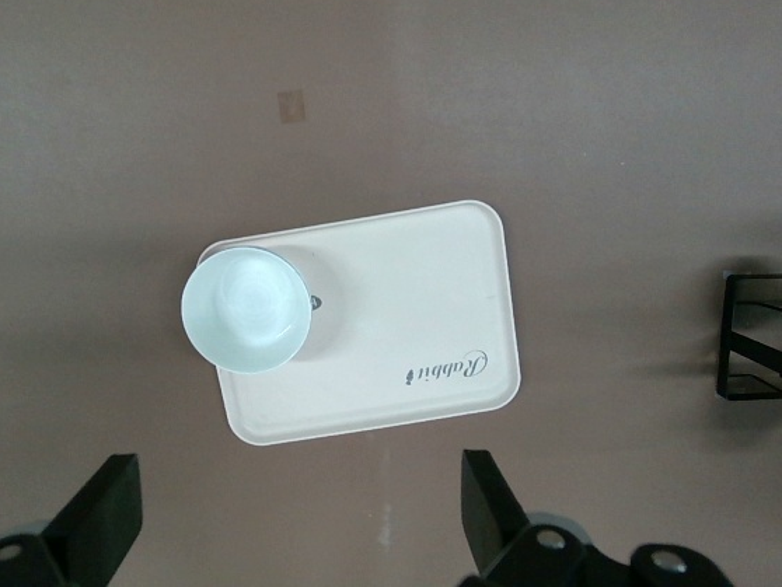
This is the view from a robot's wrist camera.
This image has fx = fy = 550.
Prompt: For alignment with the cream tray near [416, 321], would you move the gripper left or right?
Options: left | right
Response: right

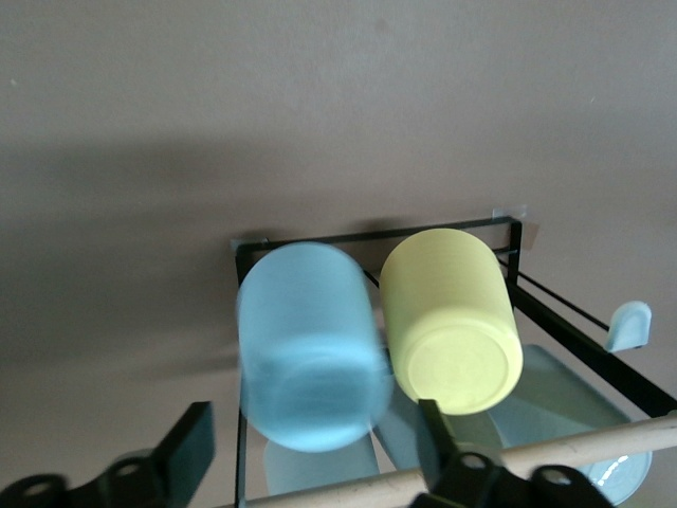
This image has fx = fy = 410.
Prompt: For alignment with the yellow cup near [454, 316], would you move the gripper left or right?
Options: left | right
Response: right

